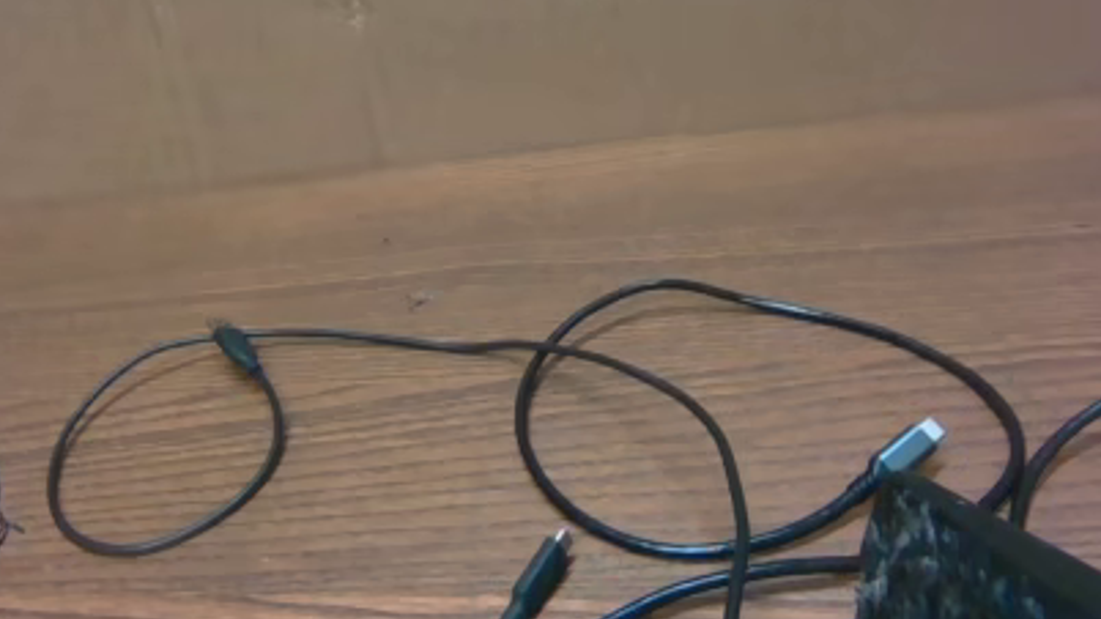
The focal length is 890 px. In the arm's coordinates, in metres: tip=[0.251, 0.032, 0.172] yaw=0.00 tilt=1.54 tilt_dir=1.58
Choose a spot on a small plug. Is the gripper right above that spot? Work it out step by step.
Small plug: pixel (910, 450)
Where the gripper would land: below the picture
Gap right in the picture ≈ 0.135 m
Gap up in the picture ≈ 0.167 m
Picture right, in the arm's axes = (cos(yaw), sin(yaw)) = (cos(0.00), sin(0.00)) = (1.000, 0.000)
Picture up, in the arm's axes = (-sin(yaw), cos(yaw)) = (0.000, 1.000)
Move = gap right × picture right + gap up × picture up = 0.135 × (1.000, 0.000) + 0.167 × (0.000, 1.000) = (0.135, 0.167) m
New position = tip + move = (0.251, 0.032) + (0.135, 0.167) = (0.386, 0.199) m
Distance to move = √(0.135² + 0.167²) = 0.215 m
Lined up (within 0.02 m)? 0.215 ≥ 0.02, so no
